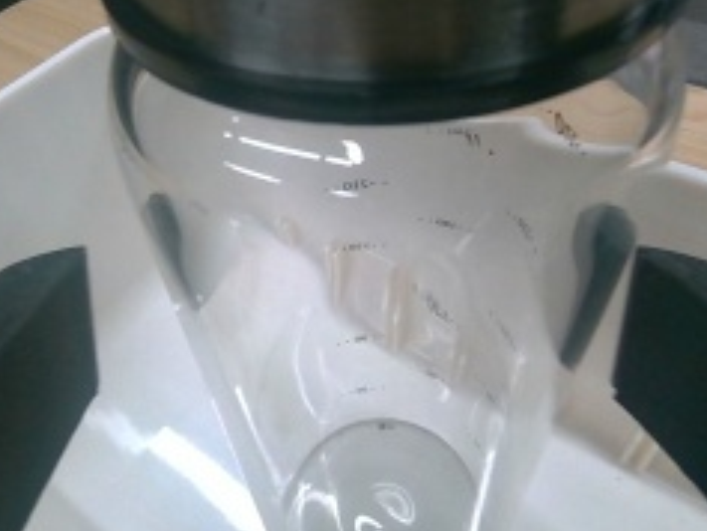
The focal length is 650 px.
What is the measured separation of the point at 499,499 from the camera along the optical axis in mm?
176

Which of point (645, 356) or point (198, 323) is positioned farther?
point (198, 323)

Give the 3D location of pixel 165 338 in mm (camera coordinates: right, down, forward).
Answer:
(-62, 24, 212)

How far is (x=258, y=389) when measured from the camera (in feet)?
0.641

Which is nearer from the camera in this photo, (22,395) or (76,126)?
(22,395)

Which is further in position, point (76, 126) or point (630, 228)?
point (76, 126)

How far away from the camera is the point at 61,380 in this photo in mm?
84

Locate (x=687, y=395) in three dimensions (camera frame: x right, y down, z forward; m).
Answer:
(0.042, 0.016, 0.086)

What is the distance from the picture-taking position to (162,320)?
216mm

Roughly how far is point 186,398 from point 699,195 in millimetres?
147

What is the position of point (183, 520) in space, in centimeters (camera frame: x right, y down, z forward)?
(-4.7, 6.9, 17.6)

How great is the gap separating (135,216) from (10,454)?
0.481ft

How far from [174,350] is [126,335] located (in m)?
0.018

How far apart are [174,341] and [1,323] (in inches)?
5.63

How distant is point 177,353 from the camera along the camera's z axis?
0.683 ft

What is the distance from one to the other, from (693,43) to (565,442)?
132.7 cm

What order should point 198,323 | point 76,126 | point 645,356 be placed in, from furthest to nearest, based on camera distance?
point 198,323
point 76,126
point 645,356

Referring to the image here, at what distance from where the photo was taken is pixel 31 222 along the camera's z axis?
175 mm

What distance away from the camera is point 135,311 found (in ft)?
0.712

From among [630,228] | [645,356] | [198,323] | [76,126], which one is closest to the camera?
[645,356]

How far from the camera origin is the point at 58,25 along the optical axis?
360mm

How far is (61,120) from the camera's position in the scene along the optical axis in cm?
17.0

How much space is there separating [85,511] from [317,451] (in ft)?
0.220
